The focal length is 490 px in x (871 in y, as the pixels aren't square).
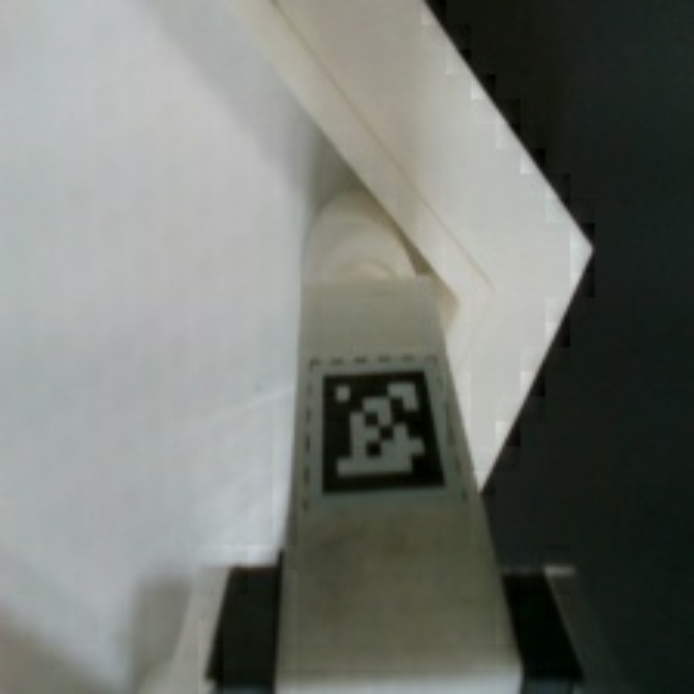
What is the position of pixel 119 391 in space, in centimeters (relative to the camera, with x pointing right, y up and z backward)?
(-7.2, -0.9, -15.3)

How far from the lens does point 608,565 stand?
19.5 centimetres

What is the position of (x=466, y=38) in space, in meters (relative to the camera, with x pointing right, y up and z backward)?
(0.034, 0.050, -0.144)

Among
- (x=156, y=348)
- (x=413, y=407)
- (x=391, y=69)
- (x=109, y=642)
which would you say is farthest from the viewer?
(x=109, y=642)

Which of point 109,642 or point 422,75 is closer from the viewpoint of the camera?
point 422,75

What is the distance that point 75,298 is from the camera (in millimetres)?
145

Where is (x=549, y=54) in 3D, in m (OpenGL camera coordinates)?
(0.060, 0.049, -0.148)

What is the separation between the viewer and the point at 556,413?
17.6 cm

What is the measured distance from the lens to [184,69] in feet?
0.441

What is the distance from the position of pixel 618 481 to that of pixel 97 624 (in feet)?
0.628

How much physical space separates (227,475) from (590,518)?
0.136 metres

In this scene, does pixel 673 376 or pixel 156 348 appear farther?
pixel 673 376

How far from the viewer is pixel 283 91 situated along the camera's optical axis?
0.139 metres

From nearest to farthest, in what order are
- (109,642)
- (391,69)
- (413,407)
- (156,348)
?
(413,407), (391,69), (156,348), (109,642)

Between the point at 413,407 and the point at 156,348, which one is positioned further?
the point at 156,348

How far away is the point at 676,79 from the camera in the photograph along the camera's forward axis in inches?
6.11

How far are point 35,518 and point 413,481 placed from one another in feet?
0.458

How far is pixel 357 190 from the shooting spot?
0.146 metres

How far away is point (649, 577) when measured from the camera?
0.656 ft

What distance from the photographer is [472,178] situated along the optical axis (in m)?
0.124

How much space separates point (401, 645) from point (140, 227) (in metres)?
0.112

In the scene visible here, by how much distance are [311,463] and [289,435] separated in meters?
0.085

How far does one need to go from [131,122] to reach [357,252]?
0.066 meters
